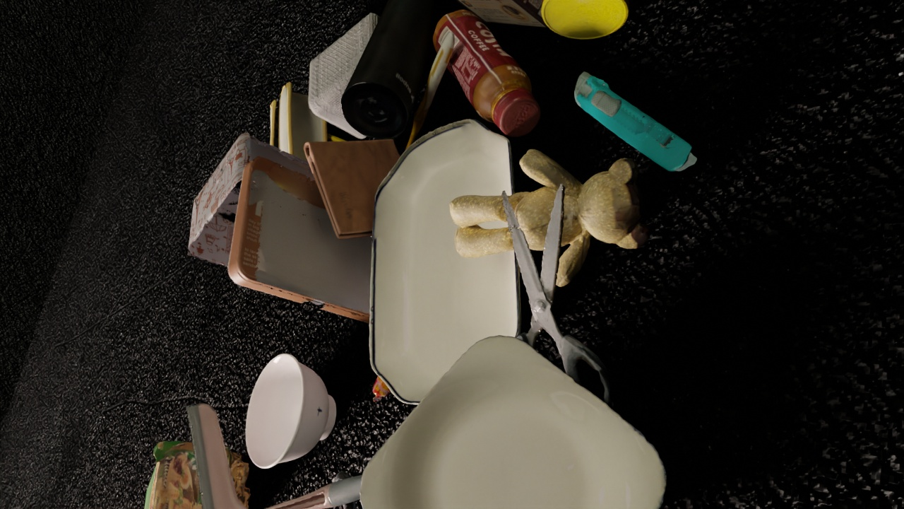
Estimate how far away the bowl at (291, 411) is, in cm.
69.7
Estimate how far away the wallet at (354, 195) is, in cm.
67.2
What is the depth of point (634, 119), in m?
0.502
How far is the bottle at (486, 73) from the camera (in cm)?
62.8
